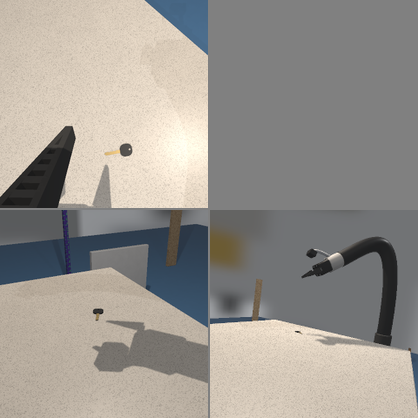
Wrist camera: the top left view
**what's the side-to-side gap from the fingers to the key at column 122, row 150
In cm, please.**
The left/right displacement of the key at column 122, row 150 relative to the tool tip is 2.2 centimeters to the left.

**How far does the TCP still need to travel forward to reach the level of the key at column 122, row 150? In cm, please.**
The along-axis distance from the fingertips to the key at column 122, row 150 works out to 14.1 centimeters.

